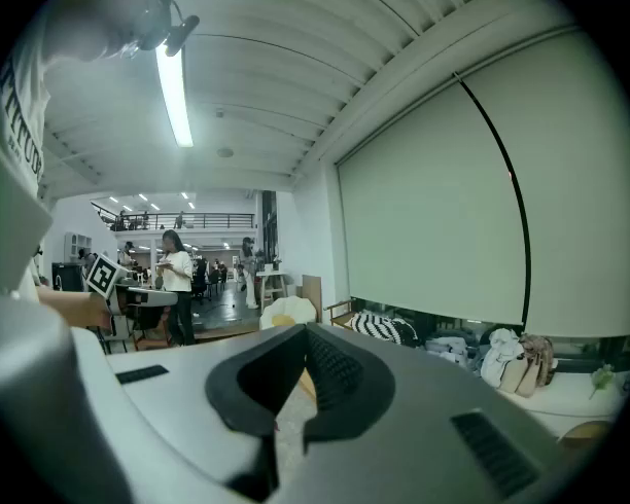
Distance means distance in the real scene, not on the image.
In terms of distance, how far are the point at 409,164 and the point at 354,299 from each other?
4.976ft

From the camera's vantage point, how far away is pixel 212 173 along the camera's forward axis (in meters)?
2.32

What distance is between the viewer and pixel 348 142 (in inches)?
66.90

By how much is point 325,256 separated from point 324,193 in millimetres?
871

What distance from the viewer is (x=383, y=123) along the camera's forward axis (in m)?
1.32

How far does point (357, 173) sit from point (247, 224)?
466.2 centimetres

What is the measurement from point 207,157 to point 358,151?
2.29m

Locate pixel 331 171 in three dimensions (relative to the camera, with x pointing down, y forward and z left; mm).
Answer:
(-1167, 2097, -252)

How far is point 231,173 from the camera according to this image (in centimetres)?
248.0

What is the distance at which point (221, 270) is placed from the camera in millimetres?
4738

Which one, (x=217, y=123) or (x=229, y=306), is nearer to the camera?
(x=217, y=123)

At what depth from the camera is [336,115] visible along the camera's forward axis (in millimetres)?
1535

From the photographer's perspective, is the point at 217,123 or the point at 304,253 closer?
the point at 217,123

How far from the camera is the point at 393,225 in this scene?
1435mm

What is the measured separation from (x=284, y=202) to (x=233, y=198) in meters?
2.95

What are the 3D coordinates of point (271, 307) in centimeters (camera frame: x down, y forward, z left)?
(94.8, 252.9, 74.5)

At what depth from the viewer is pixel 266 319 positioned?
90.93 inches

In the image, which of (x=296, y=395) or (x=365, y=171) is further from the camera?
(x=365, y=171)

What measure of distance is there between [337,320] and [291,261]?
2.05 metres

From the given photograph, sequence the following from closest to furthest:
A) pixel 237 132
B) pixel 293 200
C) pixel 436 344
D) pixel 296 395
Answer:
pixel 436 344 → pixel 296 395 → pixel 237 132 → pixel 293 200

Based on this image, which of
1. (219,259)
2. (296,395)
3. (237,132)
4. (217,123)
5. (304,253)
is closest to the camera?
(296,395)

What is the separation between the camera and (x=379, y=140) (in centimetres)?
143.3

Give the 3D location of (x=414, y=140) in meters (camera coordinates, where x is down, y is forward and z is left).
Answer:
(-1.009, 1.105, -0.912)
